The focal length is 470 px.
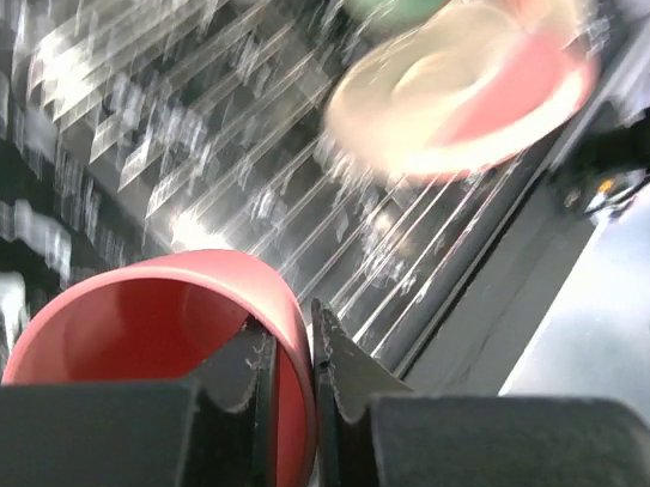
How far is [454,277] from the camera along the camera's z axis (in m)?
0.55

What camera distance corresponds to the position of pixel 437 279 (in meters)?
0.54

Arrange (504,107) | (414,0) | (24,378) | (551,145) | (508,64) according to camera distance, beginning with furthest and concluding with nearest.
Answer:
(551,145)
(414,0)
(508,64)
(504,107)
(24,378)

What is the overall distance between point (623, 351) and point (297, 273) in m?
0.52

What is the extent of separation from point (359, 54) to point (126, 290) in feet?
1.42

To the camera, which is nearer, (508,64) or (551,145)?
(508,64)

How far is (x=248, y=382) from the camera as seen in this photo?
3.15 inches

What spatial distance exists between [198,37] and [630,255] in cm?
66.9

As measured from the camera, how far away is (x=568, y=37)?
0.37 meters

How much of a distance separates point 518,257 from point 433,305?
0.15 metres

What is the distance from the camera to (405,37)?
1.527ft

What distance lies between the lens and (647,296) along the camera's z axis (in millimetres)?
718

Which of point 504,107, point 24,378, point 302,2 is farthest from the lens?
point 302,2

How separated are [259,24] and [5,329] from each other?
0.35m

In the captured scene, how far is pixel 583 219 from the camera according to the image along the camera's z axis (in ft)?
2.16

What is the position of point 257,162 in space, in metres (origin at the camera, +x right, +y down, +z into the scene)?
(-0.065, -0.078, 0.447)

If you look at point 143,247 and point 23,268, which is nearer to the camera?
point 23,268

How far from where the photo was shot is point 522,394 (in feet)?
0.11

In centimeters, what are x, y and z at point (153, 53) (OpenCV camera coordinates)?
(-15.2, -16.9, 40.8)

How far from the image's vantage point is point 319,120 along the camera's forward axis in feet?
1.58

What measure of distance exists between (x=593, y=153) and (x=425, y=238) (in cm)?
29.0

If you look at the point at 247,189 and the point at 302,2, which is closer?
the point at 247,189

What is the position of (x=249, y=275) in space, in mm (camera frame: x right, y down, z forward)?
(-22, 9, 135)
